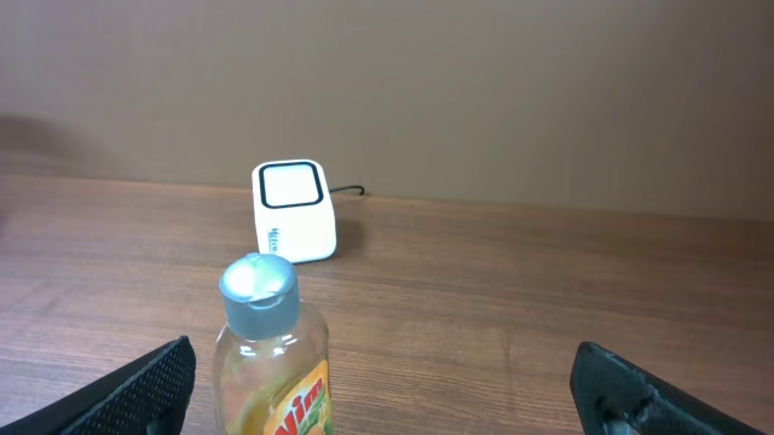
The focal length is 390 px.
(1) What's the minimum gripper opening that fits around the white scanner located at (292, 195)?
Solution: Close to 8.7 cm.
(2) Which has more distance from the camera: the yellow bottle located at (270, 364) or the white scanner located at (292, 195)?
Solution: Farther: the white scanner
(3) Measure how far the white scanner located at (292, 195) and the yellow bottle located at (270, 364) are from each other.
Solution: Just about 32.5 cm.
